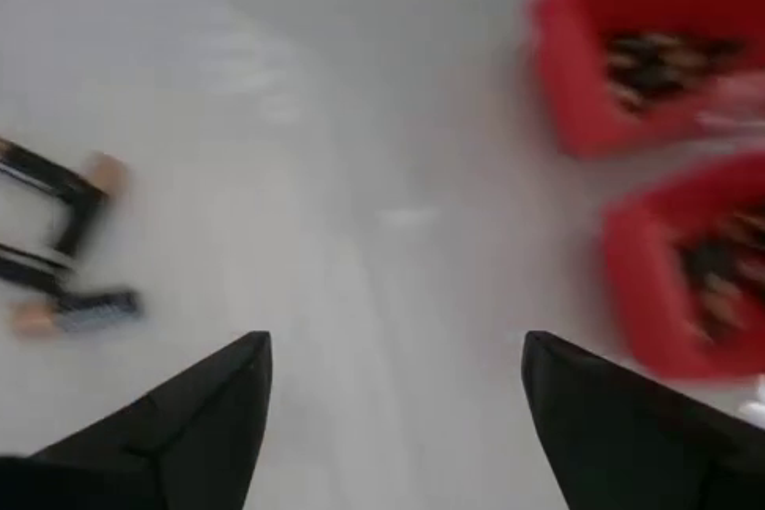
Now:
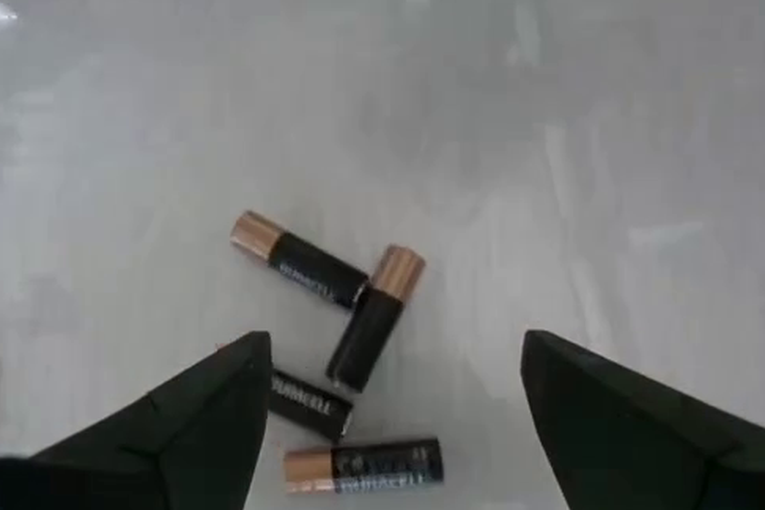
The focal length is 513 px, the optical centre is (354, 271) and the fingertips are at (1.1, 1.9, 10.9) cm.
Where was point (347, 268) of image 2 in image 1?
[59, 167]
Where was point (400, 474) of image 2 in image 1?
[102, 307]
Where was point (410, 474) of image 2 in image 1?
[110, 307]
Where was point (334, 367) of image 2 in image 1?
[53, 242]
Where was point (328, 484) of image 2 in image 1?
[47, 320]
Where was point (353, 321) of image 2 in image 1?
[70, 211]
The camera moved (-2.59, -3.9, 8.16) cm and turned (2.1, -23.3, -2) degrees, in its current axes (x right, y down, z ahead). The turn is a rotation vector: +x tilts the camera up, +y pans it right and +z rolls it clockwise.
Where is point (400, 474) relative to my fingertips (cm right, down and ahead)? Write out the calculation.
Same point in image 1: (102, 307)
Lens distortion: small
With the camera's turn undone = (102, 307) rotated by (-2.1, 23.3, 2) degrees = (327, 317)
Disparity in y = 317 - 474 = -157 px
Pixels from centre = 317 - 271 = 46 px
Depth = (focal length * move down - pixels from centre * move ahead) / disparity = (513 * (-3.9) - 46 * 8.16) / (-157) = (-2000.7 - 375.36) / (-157) = -2376.06 / (-157) = 15.1 cm
Right of the camera = (x - centre x) * depth / focal length = (400 - 354) * 15.1 / 513 = 1.4 cm
Down from the camera = (y - centre y) * depth / focal length = (474 - 271) * 15.1 / 513 = 6.0 cm
Offset = (right, down, depth) - fingertips = (1.4, 6.0, 15.1) - (1.1, 1.9, 10.9) = (0.3, 4.1, 4.2) cm
If I closed now, would that point be between the fingertips? no
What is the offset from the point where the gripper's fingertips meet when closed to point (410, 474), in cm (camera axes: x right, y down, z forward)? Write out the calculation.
Same point in image 1: (110, 307)
Lens distortion: small
With the camera's turn undone = (110, 307) rotated by (-2.1, 23.3, 2) degrees = (333, 317)
Disparity in y = 317 - 474 = -157 px
Pixels from centre = 317 - 271 = 46 px
Depth = (focal length * move down - pixels from centre * move ahead) / disparity = (513 * (-3.9) - 46 * 8.16) / (-157) = (-2000.7 - 375.36) / (-157) = -2376.06 / (-157) = 15.1 cm
Right of the camera = (x - centre x) * depth / focal length = (410 - 354) * 15.1 / 513 = 1.6 cm
Down from the camera = (y - centre y) * depth / focal length = (474 - 271) * 15.1 / 513 = 6.0 cm
Offset = (right, down, depth) - fingertips = (1.6, 6.0, 15.1) - (1.1, 1.9, 10.9) = (0.5, 4.1, 4.2) cm
If I closed now, would that point be between the fingertips? no
